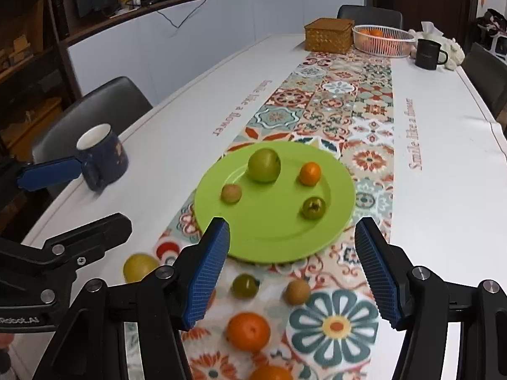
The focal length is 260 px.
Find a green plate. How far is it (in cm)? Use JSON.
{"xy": [263, 241], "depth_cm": 29.0}
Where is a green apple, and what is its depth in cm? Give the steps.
Location: (263, 164)
Endpoints: (260, 183), (268, 148)
Apparent span = sqrt((268 - 260)^2 + (183 - 148)^2) = 36 px
Physical span: about 5.1 cm
Distance from the camera = focal length * physical span / apparent span = 260 * 5.1 / 36 = 36.8 cm
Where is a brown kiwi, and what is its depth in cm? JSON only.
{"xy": [230, 193], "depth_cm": 33.5}
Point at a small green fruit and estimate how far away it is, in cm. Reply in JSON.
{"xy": [245, 285], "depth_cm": 23.6}
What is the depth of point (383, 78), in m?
0.700
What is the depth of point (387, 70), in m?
0.749
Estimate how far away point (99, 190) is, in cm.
37.3
